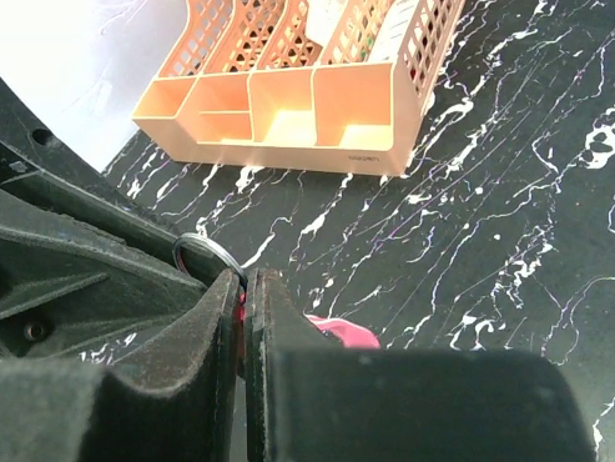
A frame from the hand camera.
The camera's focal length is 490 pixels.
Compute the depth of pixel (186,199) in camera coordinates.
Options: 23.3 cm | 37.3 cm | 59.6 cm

59.6 cm

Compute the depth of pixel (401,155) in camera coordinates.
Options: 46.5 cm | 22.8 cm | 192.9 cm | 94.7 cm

46.5 cm

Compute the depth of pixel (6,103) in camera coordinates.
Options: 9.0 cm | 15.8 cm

15.8 cm

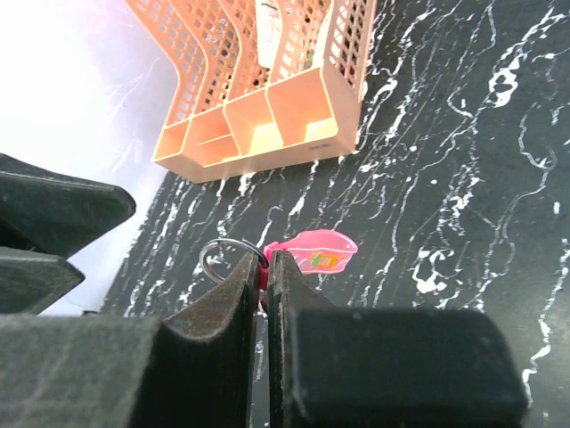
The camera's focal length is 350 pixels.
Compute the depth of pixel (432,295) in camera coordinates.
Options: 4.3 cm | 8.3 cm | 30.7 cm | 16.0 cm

30.7 cm

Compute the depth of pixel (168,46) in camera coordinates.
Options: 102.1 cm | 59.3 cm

59.3 cm

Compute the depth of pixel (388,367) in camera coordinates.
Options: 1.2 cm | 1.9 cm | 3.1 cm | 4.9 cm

3.1 cm

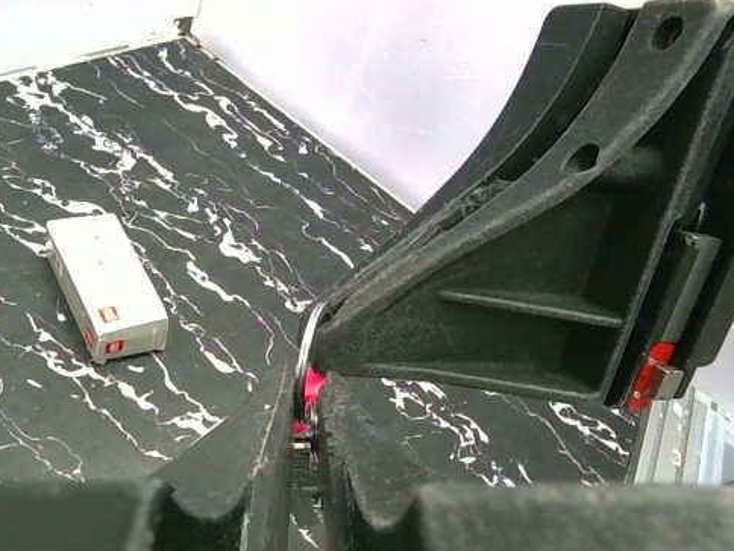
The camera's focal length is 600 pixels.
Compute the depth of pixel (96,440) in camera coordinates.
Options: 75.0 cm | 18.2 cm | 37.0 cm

37.0 cm

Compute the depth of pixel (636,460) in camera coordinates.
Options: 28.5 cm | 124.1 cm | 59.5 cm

59.5 cm

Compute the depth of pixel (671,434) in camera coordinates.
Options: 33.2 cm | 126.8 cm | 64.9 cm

64.9 cm

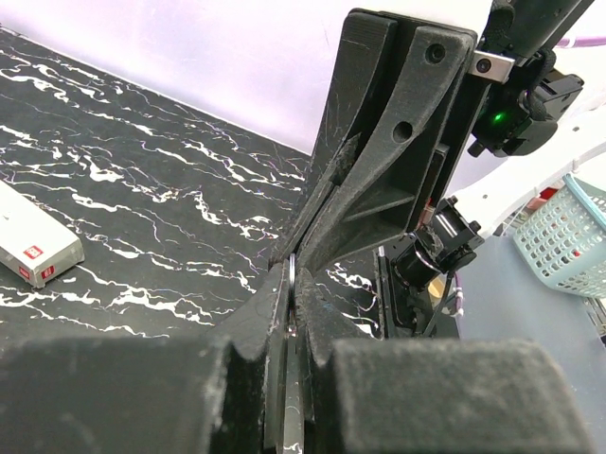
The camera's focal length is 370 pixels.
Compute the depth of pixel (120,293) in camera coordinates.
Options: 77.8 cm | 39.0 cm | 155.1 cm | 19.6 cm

39.0 cm

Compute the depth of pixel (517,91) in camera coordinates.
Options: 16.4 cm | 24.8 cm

24.8 cm

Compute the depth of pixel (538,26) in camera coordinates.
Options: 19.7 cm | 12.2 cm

19.7 cm

